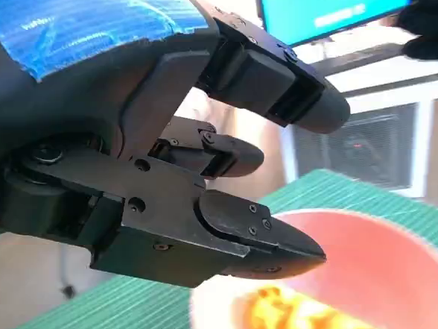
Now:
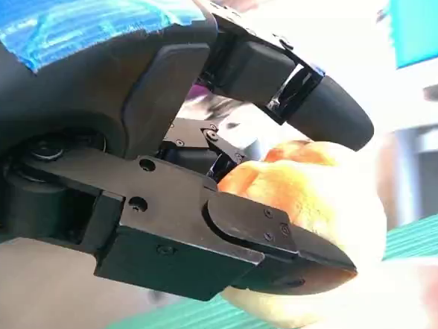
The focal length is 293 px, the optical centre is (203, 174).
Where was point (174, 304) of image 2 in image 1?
[86, 292]
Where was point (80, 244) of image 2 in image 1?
on the gripper
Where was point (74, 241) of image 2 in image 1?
on the gripper
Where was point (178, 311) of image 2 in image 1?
[92, 296]
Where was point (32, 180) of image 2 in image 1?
on the gripper
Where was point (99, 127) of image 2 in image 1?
on the gripper
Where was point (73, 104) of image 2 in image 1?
on the gripper
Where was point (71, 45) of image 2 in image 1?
moved
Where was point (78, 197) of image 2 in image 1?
on the gripper
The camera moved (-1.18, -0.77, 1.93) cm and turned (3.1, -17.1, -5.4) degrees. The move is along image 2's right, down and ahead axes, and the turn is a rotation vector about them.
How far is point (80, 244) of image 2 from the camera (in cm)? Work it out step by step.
Match in image 1: it moves with the camera, so can't triangulate
Depth by eye ~ 6.8 cm
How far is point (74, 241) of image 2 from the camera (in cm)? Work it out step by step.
Match in image 1: it moves with the camera, so can't triangulate
Depth by eye ~ 6.9 cm
